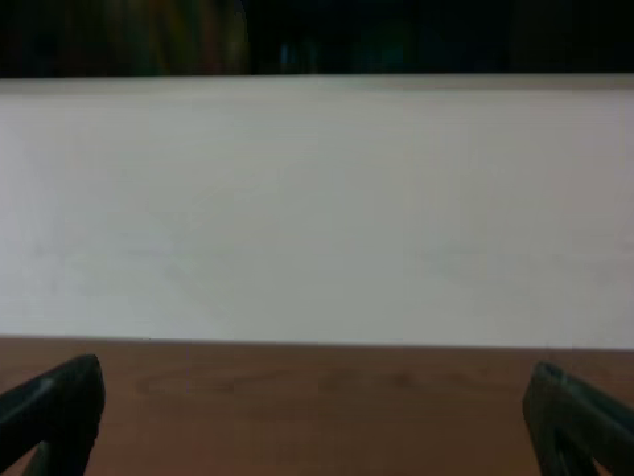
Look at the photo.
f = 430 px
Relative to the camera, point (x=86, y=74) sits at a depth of 575 millimetres.
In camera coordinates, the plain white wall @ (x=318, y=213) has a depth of 570 millimetres.
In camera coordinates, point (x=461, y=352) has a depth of 616 millimetres.
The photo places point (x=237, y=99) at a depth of 529 millimetres.
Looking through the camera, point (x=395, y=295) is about 603 millimetres away.
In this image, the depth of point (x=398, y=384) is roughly 548 millimetres.
